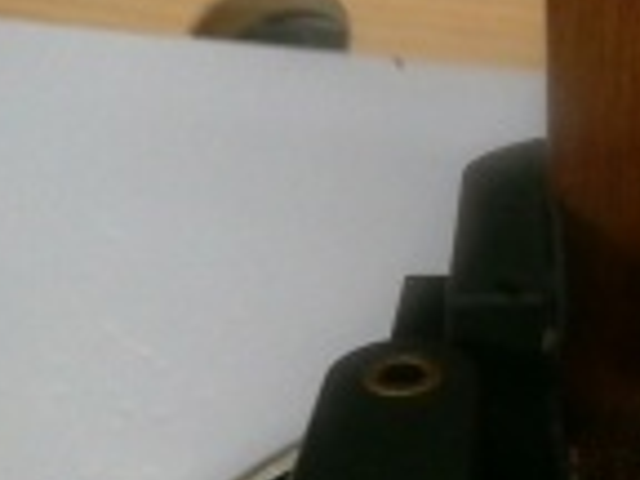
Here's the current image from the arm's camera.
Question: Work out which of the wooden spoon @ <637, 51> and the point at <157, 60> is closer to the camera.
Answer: The wooden spoon @ <637, 51>.

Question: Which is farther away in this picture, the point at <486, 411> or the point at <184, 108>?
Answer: The point at <184, 108>.

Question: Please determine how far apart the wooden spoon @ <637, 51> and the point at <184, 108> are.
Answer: ~202 millimetres.

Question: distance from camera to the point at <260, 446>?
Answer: ~219 millimetres.

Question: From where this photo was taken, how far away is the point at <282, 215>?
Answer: ~241 millimetres.

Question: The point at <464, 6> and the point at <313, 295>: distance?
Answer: ~105 millimetres.

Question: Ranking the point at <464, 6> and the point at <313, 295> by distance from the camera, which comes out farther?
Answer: The point at <464, 6>.

